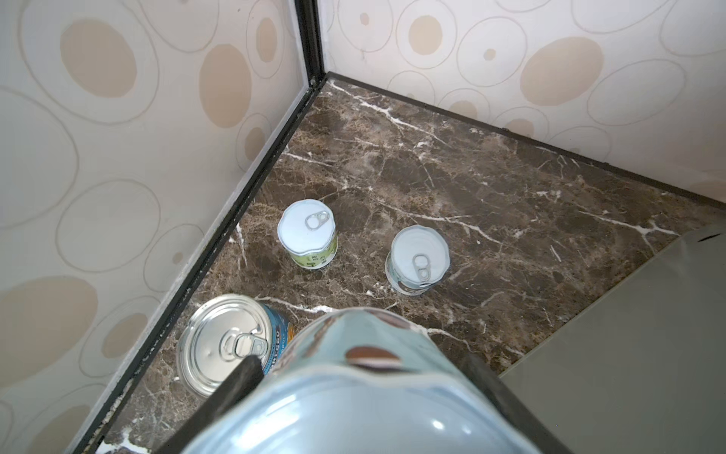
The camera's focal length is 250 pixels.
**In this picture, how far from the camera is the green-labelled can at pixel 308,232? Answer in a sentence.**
The depth of the green-labelled can at pixel 308,232 is 33.0 cm.

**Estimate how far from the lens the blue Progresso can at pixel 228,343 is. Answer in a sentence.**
The camera's distance to the blue Progresso can at pixel 228,343 comes out to 23.7 cm.

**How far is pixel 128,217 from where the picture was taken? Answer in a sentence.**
The camera sees pixel 128,217 at a depth of 30.1 cm.

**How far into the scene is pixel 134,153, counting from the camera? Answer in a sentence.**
Pixel 134,153 is at a depth of 28.3 cm.

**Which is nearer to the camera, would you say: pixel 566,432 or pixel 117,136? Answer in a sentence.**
Between pixel 566,432 and pixel 117,136, the one more in the foreground is pixel 117,136.

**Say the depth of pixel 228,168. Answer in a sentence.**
Judging by eye, pixel 228,168 is 43.2 cm from the camera.

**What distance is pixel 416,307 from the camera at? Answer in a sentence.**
From the lens, pixel 416,307 is about 35.7 cm away.

